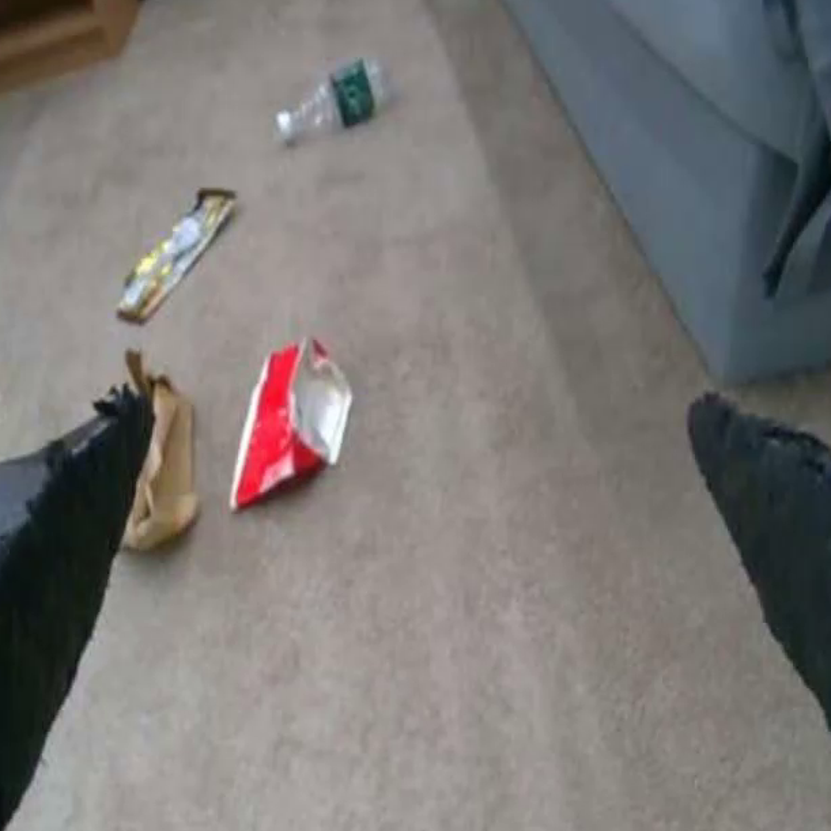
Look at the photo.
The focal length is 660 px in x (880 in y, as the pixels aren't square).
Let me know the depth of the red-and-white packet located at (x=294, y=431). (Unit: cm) About 59.6 centimeters.
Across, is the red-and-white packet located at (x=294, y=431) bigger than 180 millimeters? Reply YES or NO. NO.
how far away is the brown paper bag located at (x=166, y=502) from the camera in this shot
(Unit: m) About 0.584 meters.
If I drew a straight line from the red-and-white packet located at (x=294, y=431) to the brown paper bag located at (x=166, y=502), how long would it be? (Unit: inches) About 4.8 inches.
